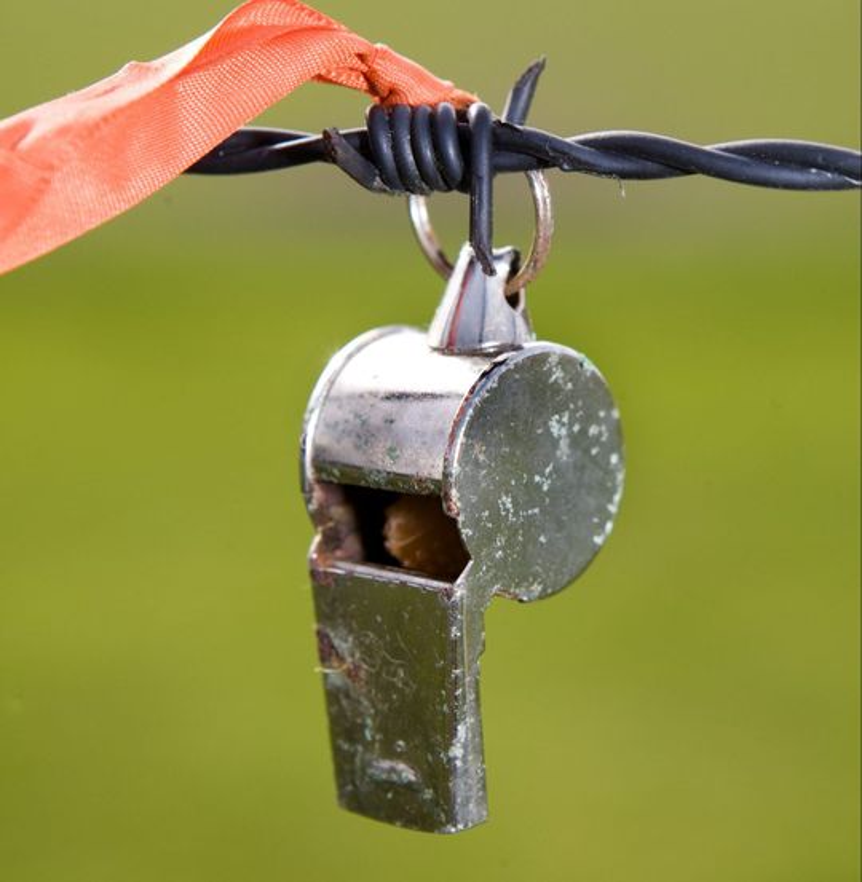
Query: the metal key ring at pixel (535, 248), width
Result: 12 millimeters, roughly.
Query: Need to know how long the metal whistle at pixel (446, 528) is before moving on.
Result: around 51 millimeters
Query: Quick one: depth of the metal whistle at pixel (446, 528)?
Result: 223 millimeters, roughly.
